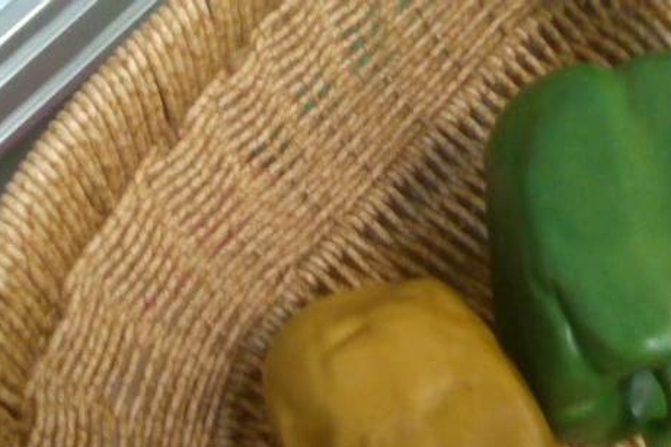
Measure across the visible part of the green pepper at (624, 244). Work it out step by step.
Real size: about 8.5 cm
Edge pixels: (624, 63), (624, 438)
Size in the image = 438 - 63 = 375 px
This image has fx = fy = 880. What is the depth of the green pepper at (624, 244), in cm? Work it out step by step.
Depth = focal length * real size / size in the image = 880 * 8.5 / 375 = 19.9 cm
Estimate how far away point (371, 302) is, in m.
0.20
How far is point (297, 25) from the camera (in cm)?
22.5
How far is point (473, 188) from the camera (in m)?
0.25
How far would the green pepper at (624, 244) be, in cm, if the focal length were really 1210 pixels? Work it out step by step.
Depth = focal length * real size / size in the image = 1210 * 8.5 / 375 = 27.4 cm
